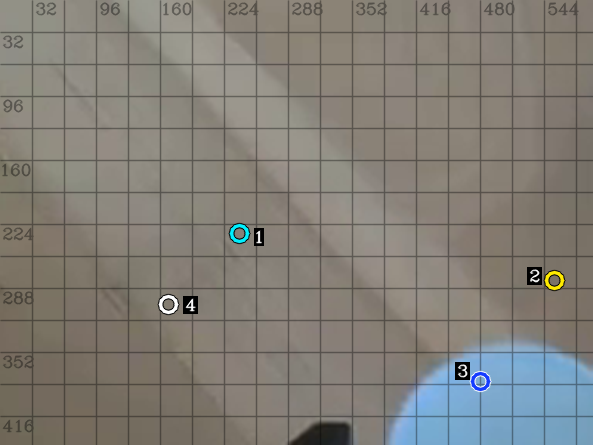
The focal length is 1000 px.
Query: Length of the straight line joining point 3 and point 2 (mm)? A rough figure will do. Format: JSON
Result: {"estimate_mm": 67}
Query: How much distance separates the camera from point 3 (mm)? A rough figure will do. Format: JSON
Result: {"estimate_mm": 98}
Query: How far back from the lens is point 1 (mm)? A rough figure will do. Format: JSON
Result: {"estimate_mm": 179}
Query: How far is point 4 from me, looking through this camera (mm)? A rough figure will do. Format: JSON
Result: {"estimate_mm": 180}
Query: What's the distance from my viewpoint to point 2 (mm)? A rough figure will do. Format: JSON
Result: {"estimate_mm": 160}
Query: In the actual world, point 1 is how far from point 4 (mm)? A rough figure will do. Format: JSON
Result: {"estimate_mm": 18}
